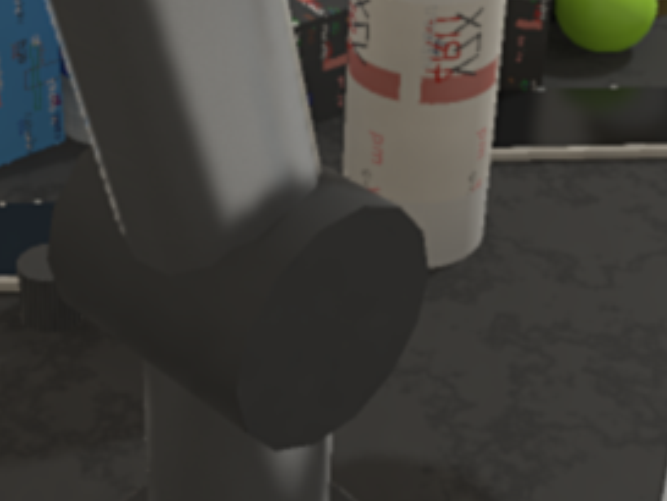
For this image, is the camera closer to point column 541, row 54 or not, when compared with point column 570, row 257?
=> No.
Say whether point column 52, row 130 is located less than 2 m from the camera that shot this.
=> Yes.
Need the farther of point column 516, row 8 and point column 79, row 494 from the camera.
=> Point column 516, row 8.
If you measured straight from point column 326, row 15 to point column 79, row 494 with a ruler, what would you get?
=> About 0.337 m.
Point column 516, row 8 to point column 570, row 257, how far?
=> About 0.185 m.
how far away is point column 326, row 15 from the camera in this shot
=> About 0.865 m.
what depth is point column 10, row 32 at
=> About 0.815 m.
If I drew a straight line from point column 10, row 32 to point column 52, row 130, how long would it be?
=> About 0.072 m.
